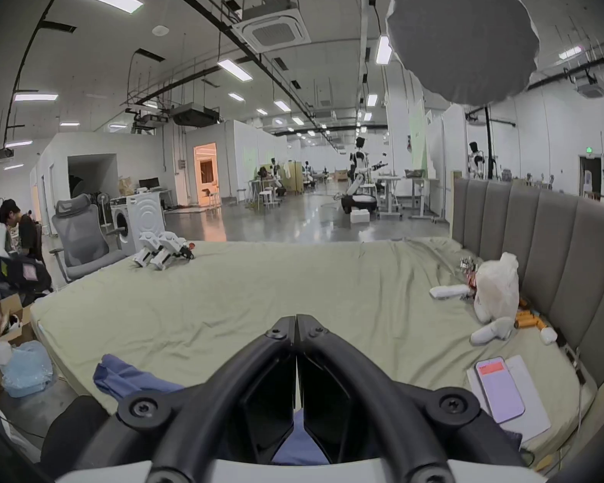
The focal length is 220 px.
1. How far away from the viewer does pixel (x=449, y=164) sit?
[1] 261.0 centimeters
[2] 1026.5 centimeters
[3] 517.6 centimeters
1
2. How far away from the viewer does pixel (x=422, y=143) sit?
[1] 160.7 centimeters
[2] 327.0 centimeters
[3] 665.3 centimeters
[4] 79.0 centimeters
2
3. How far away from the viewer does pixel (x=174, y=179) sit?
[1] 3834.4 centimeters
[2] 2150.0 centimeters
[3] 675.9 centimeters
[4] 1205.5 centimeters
3
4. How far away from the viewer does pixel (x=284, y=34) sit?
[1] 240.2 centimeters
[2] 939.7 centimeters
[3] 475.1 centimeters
1
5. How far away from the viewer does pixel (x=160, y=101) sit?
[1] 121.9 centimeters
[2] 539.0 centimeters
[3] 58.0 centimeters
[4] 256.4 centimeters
2
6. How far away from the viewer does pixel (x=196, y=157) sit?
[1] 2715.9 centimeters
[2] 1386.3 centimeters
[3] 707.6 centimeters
3
